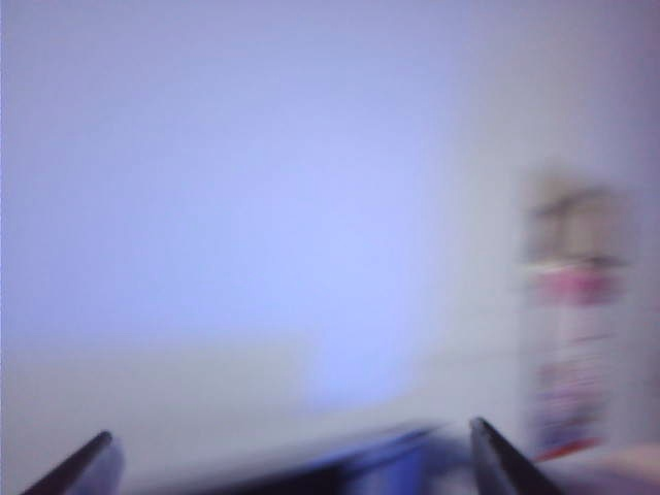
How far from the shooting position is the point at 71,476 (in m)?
0.081

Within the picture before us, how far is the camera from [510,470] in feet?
0.256

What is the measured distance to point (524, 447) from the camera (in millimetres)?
797

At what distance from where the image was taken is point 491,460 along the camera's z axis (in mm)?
86

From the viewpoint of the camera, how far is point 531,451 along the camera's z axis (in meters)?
0.807

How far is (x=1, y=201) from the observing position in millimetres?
387
